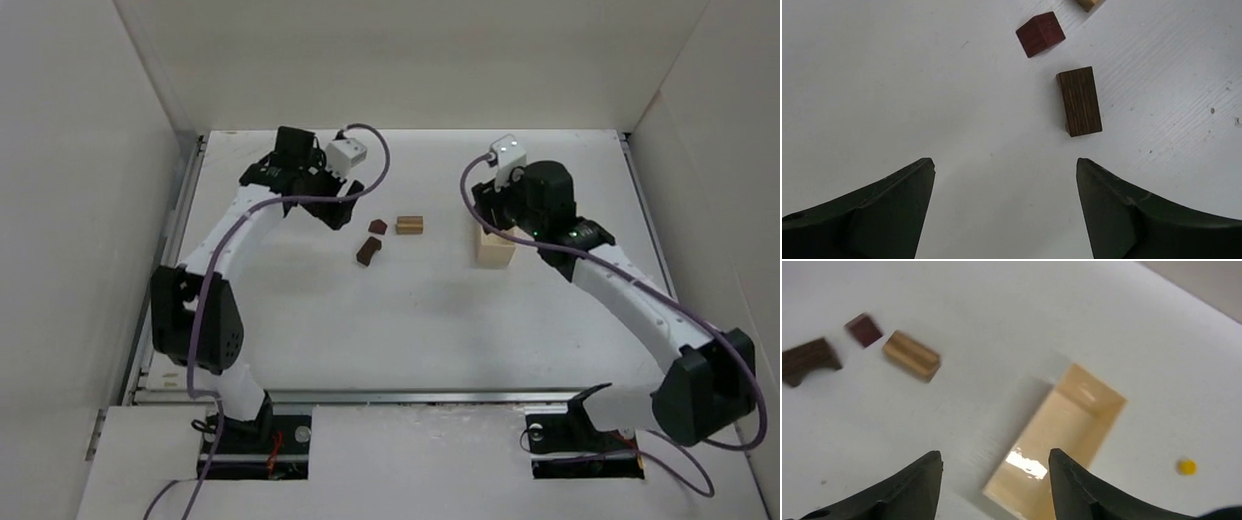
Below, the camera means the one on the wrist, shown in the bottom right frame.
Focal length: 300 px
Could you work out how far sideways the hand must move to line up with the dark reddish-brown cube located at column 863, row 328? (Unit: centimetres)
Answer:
16.4 centimetres left
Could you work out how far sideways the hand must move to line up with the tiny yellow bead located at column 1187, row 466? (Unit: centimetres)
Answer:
23.3 centimetres right
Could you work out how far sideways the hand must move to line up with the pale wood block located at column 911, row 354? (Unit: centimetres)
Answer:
10.0 centimetres left
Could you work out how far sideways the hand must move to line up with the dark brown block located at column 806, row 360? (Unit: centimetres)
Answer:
21.0 centimetres left
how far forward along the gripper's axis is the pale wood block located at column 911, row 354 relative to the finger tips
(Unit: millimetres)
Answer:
193 millimetres
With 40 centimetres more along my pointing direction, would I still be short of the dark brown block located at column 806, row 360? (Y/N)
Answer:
N
